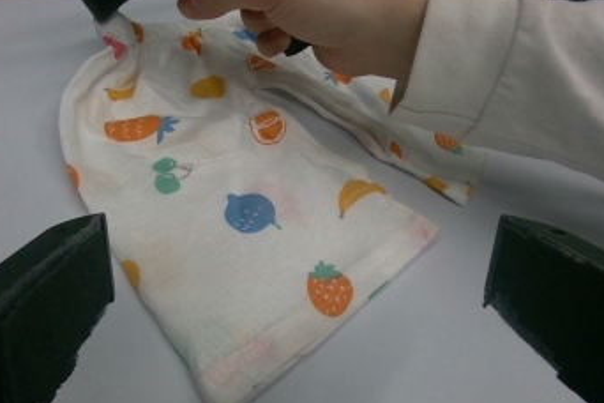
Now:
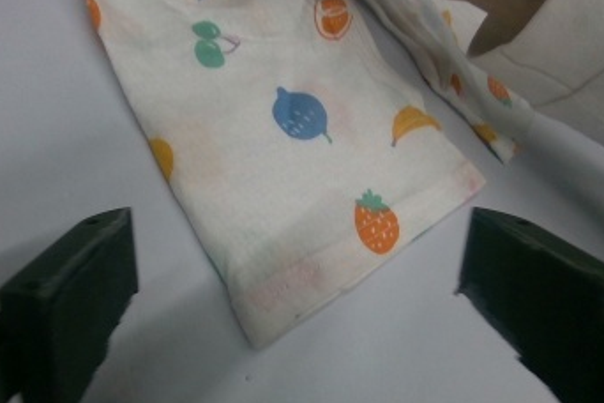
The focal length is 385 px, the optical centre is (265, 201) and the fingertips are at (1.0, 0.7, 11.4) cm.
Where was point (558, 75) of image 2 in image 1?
[456, 111]
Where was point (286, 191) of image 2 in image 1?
[241, 279]
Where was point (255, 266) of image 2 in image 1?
[213, 349]
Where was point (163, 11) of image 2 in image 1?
[129, 160]
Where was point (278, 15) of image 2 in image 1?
[221, 138]
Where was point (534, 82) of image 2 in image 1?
[441, 122]
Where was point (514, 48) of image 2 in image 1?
[409, 101]
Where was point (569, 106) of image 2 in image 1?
[479, 134]
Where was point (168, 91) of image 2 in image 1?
[135, 220]
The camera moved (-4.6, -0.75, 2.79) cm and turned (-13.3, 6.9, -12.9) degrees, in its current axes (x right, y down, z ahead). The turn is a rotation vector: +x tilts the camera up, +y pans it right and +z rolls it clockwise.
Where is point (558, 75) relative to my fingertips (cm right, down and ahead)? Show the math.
Match in image 1: (456, 111)
Lens distortion: small
Without the rotation = (456, 111) rotated by (13.3, -6.9, 12.9) degrees = (438, 61)
Disparity in x = 438 - 558 = -120 px
Pixels from centre = 438 - 265 = 173 px
Depth = (focal length × move right - pixels from centre × move ahead) / disparity = (385 × (-4.6) - 173 × 2.79) / (-120) = (-1771 - 482.67) / (-120) = -2253.67 / (-120) = 18.8 cm
Right of the camera ≈ 14.5 cm
Down from the camera ≈ -6.3 cm
From the fingertips = (right, down, depth) - fingertips = (14.5, -6.3, 18.8) - (1.0, 0.7, 11.4) = (13.5, -7.0, 7.4) cm
Between the fingers? no
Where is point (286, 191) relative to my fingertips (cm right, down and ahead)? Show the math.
Match in image 1: (241, 279)
Lens distortion: small
Without the rotation = (241, 279) rotated by (13.3, -6.9, 12.9) degrees = (188, 177)
Disparity in x = 188 - 286 = -98 px
Pixels from centre = 188 - 265 = -77 px
Depth = (focal length × move right - pixels from centre × move ahead) / disparity = (385 × (-4.6) - (-77) × 2.79) / (-98) = (-1771 - (-214.83)) / (-98) = -1556.17 / (-98) = 15.9 cm
Right of the camera = (x - centre x) × depth / focal length = (286 - 265) × 15.9 / 385 = 0.9 cm
Down from the camera = (y - centre y) × depth / focal length = (191 - 201) × 15.9 / 385 = -0.4 cm
From the fingertips = (right, down, depth) - fingertips = (0.9, -0.4, 15.9) - (1.0, 0.7, 11.4) = (-0.1, -1.1, 4.5) cm
Between the fingers? no
